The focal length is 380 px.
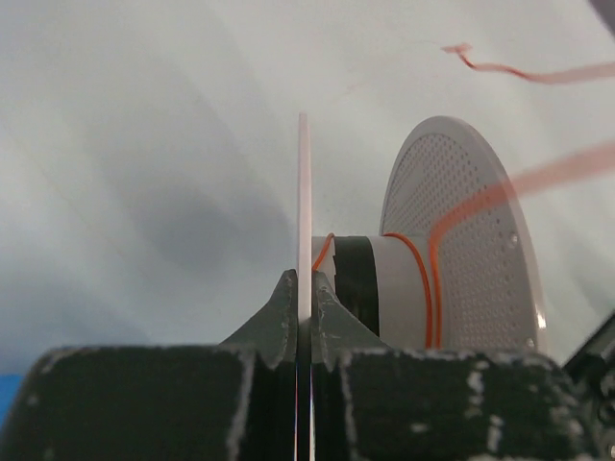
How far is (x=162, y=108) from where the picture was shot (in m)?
0.365

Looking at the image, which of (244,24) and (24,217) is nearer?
(24,217)

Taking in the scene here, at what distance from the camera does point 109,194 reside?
1.132 feet

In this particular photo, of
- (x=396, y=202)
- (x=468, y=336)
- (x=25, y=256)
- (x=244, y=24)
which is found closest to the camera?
(x=468, y=336)

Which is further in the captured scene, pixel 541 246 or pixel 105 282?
pixel 541 246

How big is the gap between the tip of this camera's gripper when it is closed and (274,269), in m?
0.221

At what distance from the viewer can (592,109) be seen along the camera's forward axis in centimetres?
47.6

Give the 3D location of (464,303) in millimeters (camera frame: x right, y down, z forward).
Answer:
(60, 27, 147)

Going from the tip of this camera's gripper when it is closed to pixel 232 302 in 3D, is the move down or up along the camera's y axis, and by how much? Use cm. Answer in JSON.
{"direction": "down", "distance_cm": 4.7}

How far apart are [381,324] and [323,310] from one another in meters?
0.064

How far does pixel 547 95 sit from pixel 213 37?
404mm

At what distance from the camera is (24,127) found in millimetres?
337

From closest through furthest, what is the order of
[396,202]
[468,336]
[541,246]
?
[468,336] → [396,202] → [541,246]

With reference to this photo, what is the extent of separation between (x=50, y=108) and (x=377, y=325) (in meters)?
0.362

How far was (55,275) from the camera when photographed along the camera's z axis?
0.327 m

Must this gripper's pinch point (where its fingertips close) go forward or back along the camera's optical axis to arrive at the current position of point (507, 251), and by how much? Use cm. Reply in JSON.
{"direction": "back", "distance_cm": 3.3}

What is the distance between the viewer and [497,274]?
0.404ft

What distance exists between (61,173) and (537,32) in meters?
0.569

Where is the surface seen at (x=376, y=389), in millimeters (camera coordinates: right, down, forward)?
(6, 13, 32)

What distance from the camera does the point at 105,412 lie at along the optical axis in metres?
0.031

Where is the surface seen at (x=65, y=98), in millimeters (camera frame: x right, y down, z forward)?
(-229, -126, 347)

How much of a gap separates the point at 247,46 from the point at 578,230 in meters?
0.438

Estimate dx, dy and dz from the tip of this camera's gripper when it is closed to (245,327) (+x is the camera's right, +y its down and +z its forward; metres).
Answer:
(-0.014, 0.005, -0.059)

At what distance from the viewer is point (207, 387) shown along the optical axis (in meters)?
0.032

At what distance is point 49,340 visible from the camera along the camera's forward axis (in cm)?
32.0

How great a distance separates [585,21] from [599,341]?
1.349ft

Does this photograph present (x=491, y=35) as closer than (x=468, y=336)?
No
